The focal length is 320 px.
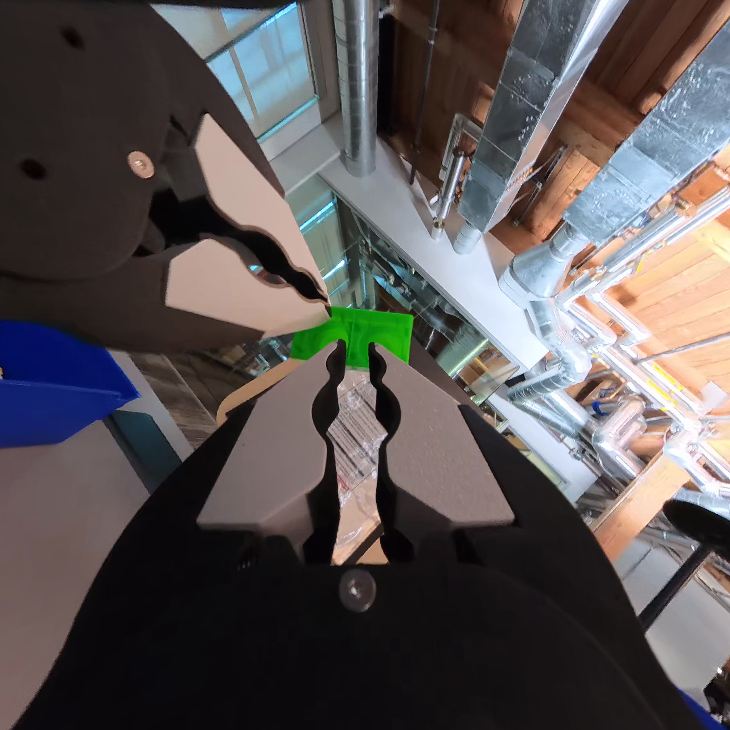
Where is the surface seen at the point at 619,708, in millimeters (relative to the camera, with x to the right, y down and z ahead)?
(31, 43, 39)

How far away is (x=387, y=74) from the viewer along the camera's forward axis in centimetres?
305.8

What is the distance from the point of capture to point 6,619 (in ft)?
0.753

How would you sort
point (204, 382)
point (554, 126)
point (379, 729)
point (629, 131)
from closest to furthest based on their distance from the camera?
point (379, 729), point (629, 131), point (554, 126), point (204, 382)

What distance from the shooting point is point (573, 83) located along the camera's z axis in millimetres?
1638

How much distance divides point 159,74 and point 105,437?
0.522m

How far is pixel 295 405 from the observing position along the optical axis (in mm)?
94

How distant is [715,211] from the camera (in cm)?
161.8

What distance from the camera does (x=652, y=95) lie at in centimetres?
185.1

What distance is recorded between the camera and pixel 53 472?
34.6 cm

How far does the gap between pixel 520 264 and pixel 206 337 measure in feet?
9.780

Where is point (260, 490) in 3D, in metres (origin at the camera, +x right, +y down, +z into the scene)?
(-0.023, 0.028, 0.069)

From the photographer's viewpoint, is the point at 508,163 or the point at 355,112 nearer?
the point at 508,163

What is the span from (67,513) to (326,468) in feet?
1.358

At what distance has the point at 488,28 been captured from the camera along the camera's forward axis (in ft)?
7.026

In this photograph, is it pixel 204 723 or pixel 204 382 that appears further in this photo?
pixel 204 382

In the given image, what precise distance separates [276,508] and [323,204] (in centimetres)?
497.7

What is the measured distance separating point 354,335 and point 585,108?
271.8 centimetres

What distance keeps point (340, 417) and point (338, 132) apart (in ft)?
12.340

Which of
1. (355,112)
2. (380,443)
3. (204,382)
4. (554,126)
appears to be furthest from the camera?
(204,382)

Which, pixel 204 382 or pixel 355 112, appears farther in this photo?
pixel 204 382

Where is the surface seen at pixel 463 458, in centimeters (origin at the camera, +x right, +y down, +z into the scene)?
(2.4, 2.3, 7.7)

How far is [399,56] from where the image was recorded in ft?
9.562
